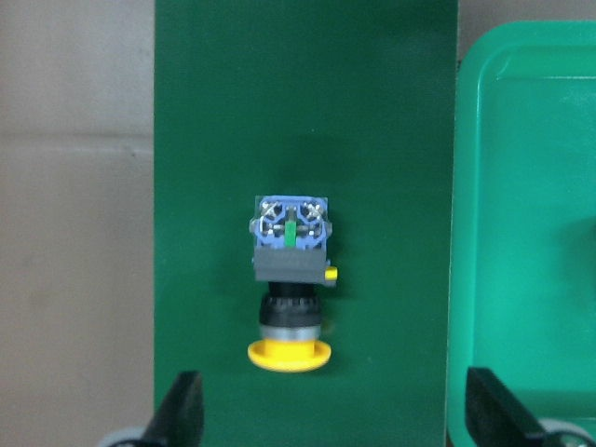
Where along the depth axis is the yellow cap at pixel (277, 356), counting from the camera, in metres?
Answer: approx. 0.190 m
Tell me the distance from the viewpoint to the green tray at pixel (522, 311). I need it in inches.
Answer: approx. 10.8 in
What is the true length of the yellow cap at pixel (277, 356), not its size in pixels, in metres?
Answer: approx. 0.037 m
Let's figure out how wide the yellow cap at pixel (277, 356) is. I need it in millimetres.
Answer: approx. 13 mm
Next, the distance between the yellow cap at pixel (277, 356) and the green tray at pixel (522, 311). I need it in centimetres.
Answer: approx. 17.3 cm
